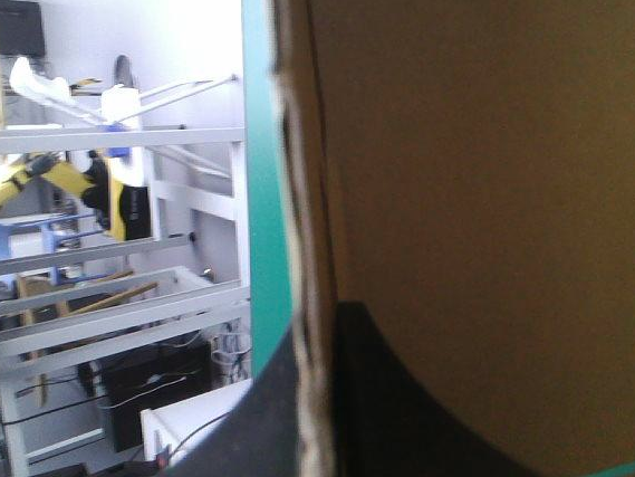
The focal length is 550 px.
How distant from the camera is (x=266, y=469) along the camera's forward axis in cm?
6.4

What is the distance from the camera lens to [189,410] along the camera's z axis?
1875 millimetres

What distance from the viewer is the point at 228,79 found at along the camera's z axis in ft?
7.191

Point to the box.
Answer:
(497, 184)

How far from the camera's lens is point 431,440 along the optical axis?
0.070 m

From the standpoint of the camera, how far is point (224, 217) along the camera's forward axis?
2.211 metres

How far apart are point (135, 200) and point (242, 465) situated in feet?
9.554

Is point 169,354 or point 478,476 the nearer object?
point 478,476

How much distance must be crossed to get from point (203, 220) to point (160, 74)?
0.827 m

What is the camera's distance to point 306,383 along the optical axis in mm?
86

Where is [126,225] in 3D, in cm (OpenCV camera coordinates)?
(-97.7, -7.1, 285.5)

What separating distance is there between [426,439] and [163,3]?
2.918 metres

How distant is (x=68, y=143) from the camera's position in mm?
1516

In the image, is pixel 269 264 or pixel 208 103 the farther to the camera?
pixel 208 103

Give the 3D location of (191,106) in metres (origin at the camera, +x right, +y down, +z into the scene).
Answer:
(-0.585, -0.613, 2.540)

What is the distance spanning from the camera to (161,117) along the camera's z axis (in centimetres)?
275.6

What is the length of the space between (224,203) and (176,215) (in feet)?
2.177

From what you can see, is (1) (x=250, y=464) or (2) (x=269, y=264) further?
(2) (x=269, y=264)
